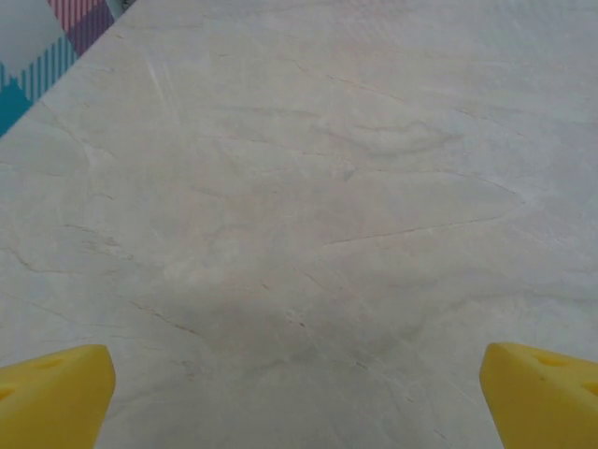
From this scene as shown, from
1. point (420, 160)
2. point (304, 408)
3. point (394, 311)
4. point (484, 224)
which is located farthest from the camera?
point (420, 160)

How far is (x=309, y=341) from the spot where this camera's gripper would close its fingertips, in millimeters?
77

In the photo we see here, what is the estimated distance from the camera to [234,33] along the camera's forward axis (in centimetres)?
34.3

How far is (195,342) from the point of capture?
0.558ft

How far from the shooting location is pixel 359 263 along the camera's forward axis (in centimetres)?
19.0

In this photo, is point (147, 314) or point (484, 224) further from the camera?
point (484, 224)

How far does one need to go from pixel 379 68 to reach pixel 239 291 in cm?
21.8

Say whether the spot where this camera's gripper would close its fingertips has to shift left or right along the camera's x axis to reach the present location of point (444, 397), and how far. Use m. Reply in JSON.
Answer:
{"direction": "right", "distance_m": 0.062}

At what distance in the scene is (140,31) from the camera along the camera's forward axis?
1.164ft

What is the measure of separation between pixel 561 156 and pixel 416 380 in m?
0.175

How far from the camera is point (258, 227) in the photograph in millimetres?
207

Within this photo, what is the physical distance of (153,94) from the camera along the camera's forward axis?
28.9 centimetres

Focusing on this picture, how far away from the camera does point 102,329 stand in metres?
0.176

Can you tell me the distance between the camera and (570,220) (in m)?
0.200

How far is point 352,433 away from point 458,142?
0.614 ft

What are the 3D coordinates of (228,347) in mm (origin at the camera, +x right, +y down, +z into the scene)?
(-30, 56, 168)

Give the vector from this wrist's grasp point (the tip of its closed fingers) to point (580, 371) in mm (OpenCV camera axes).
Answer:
(57, -6, -20)

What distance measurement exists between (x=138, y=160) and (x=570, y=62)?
0.338 m

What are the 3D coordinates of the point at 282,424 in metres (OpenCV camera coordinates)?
(-0.004, 0.081, 0.148)

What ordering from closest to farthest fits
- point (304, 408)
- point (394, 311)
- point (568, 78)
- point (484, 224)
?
1. point (304, 408)
2. point (394, 311)
3. point (484, 224)
4. point (568, 78)

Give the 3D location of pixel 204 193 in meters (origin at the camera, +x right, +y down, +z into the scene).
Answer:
(-0.055, -0.020, 0.225)

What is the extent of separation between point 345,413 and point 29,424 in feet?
0.379

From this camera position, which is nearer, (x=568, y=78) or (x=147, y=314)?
(x=147, y=314)

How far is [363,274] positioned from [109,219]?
0.491 feet

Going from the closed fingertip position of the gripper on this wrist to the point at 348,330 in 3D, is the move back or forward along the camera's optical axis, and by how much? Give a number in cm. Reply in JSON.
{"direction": "forward", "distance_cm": 7.7}

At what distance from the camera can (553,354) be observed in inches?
3.23

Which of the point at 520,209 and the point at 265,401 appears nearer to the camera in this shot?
the point at 265,401
